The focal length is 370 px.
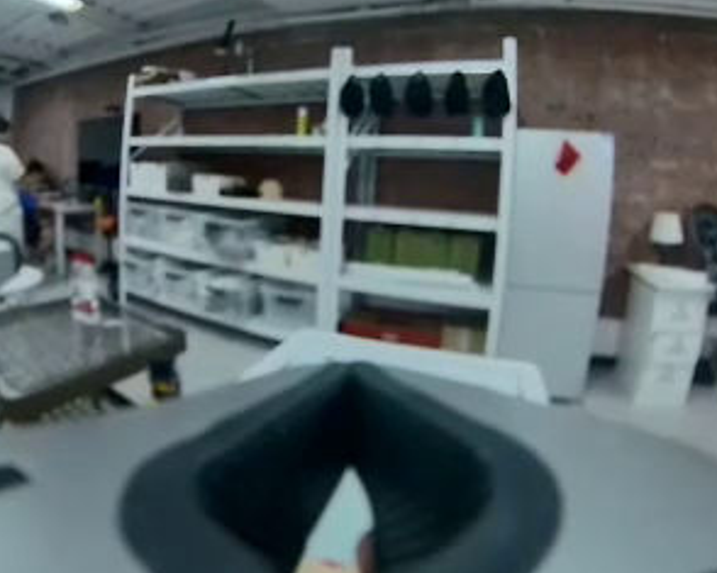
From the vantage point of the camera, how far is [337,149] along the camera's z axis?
2.059 m

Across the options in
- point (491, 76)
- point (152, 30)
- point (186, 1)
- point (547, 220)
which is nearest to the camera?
point (491, 76)

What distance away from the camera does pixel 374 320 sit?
2614 millimetres

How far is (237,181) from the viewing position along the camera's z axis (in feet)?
8.507

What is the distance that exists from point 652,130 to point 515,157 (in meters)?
1.252

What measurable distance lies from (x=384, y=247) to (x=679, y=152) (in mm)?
2195

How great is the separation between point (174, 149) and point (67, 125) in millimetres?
2640

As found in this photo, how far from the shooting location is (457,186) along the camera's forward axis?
8.276 ft

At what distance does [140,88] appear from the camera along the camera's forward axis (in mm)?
2507

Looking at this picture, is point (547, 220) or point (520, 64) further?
point (520, 64)

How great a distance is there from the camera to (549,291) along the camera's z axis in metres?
1.930

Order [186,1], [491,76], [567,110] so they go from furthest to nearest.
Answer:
1. [186,1]
2. [567,110]
3. [491,76]

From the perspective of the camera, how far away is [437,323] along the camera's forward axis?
2.558 meters

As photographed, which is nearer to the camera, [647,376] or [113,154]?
[647,376]

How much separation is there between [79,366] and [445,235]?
1.961 metres

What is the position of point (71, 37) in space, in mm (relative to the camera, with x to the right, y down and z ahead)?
(-3794, -2961, 3226)

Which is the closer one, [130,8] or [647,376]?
[647,376]

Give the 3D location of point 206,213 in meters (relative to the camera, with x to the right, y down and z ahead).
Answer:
(-1.178, -0.525, 2.650)

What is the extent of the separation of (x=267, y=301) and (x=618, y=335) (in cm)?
249.9

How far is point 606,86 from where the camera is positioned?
1.984 meters

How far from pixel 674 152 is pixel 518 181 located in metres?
1.378

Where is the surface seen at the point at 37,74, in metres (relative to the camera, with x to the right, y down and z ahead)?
(-5.197, -3.014, 3.982)

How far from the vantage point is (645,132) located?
78.42 inches
